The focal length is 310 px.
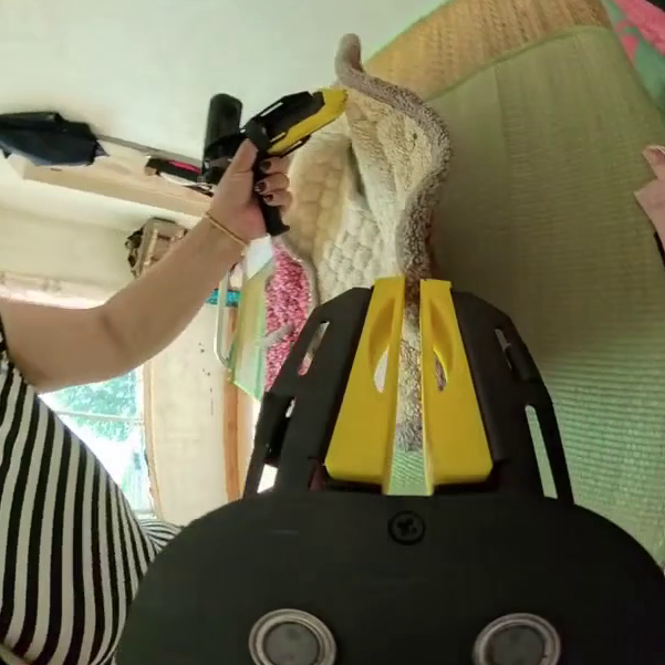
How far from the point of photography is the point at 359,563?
4.6cm

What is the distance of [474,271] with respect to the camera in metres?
0.34

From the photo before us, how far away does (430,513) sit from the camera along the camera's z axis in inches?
1.94

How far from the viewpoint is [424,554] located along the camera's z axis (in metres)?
0.04

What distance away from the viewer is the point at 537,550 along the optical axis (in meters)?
0.04

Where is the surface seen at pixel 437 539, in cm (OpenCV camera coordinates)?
(1.6, 3.6, 4.6)

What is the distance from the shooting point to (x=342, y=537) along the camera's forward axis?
0.05m

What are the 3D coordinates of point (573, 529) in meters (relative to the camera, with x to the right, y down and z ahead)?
(0.040, 0.038, 0.039)

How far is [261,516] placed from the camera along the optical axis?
5.5cm

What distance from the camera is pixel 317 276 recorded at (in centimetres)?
70.5

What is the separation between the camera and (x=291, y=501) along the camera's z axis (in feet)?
0.18
